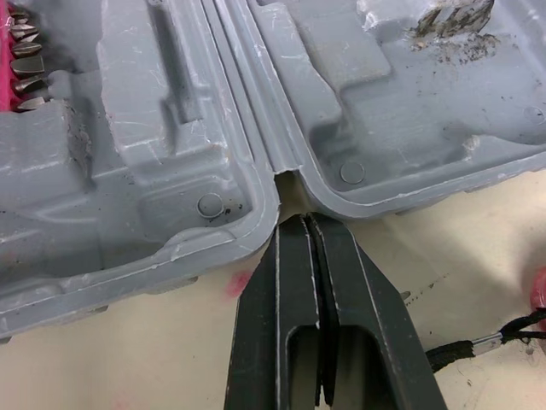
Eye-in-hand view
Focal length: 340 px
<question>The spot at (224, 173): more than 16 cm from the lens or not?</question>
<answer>No</answer>
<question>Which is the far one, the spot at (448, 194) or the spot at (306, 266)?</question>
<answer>spot at (448, 194)</answer>
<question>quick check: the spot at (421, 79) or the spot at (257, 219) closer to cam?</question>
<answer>spot at (257, 219)</answer>
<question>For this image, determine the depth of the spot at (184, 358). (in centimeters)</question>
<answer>9.8</answer>
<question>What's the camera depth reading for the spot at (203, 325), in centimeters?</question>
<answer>10.1</answer>
